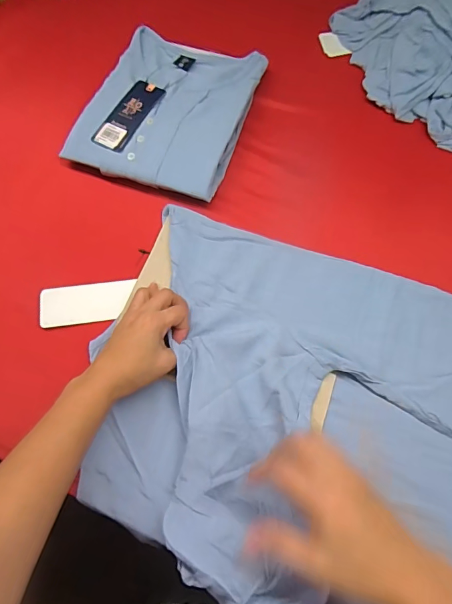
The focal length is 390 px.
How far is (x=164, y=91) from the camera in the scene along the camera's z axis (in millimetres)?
546

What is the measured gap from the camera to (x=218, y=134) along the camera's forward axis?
0.517 m

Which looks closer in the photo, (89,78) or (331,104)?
(331,104)

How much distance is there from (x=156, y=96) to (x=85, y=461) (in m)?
0.473

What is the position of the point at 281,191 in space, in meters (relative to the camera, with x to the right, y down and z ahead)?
(0.074, -0.148, 0.518)

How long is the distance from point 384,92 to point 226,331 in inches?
16.47

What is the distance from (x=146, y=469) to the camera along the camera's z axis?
15.56 inches

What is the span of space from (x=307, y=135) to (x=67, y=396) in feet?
1.515

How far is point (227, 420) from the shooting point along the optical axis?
0.394 m

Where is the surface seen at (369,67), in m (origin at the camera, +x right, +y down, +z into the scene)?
(0.213, -0.348, 0.577)

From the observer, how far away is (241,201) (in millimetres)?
504

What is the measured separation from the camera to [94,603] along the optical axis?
1.471 feet

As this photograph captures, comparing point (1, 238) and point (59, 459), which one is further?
point (1, 238)

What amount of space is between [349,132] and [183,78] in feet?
0.818

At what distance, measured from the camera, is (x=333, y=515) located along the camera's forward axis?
26.2cm

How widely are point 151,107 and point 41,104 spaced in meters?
0.194

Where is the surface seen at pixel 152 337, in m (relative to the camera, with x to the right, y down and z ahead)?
(-0.074, 0.036, 0.393)

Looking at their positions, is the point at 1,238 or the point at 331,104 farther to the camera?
the point at 331,104

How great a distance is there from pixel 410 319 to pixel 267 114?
357 mm

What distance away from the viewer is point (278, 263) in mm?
465

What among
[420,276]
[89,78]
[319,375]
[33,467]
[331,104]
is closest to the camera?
[33,467]

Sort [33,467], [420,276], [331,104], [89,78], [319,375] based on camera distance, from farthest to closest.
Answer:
[89,78] > [331,104] > [420,276] > [319,375] > [33,467]

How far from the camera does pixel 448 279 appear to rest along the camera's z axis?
504 mm
